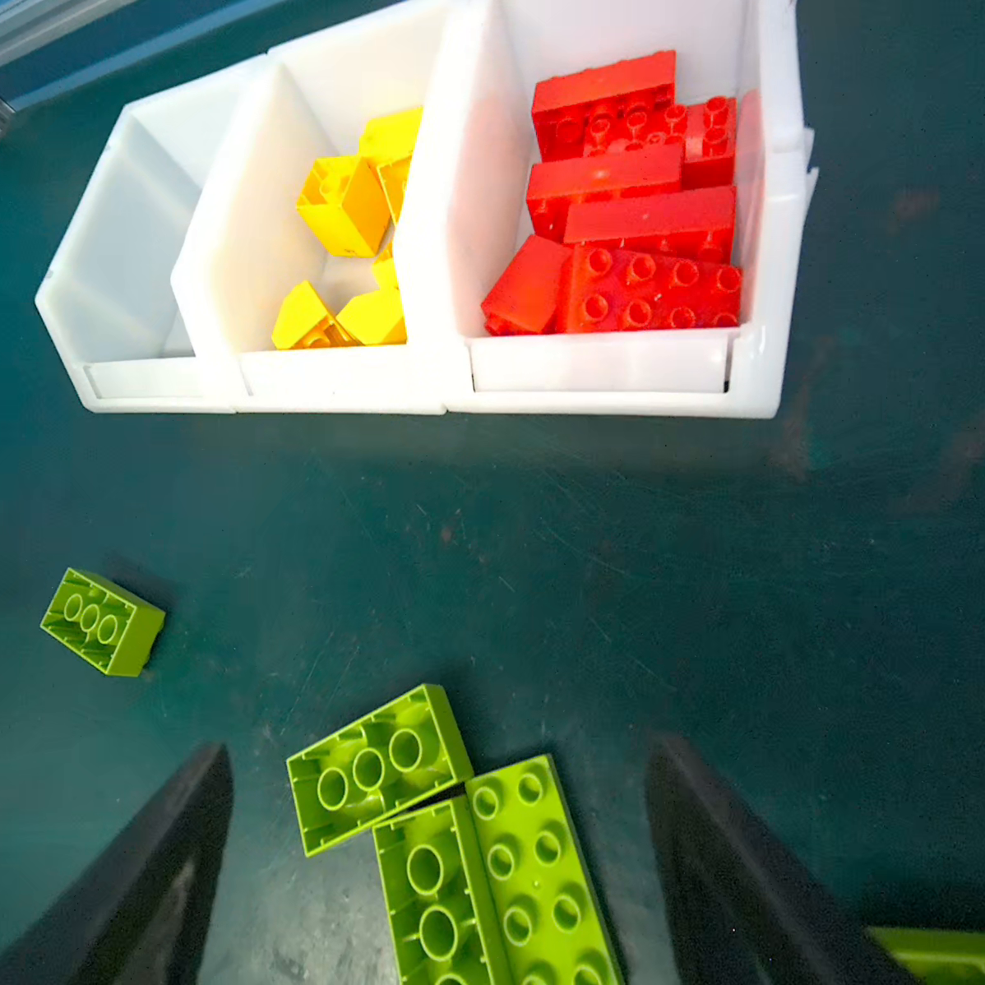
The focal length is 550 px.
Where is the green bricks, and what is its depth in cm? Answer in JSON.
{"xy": [530, 872], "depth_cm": 17.9}
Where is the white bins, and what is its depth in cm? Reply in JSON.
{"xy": [598, 367], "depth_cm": 20.1}
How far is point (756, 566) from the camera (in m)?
0.193
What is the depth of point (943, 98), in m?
0.224
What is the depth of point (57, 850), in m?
0.270
